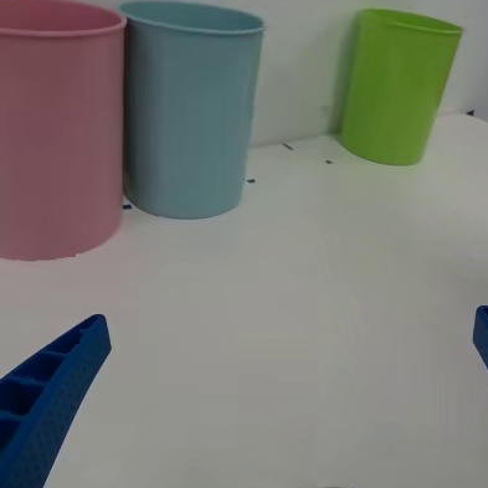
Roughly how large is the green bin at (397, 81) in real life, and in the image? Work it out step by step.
Physical size ≈ 25.9 cm
Edge pixels: (376, 160), (413, 13)
Size in pixels = sqrt((413 - 376)^2 + (160 - 13)^2) = 152 px
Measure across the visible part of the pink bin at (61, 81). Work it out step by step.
Physical size ≈ 26.5 cm
Edge pixels: (62, 0), (62, 256)
Size in pixels = 256 - 0 = 256 px
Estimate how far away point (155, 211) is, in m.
0.577
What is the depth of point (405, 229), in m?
0.638
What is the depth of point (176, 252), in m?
0.523
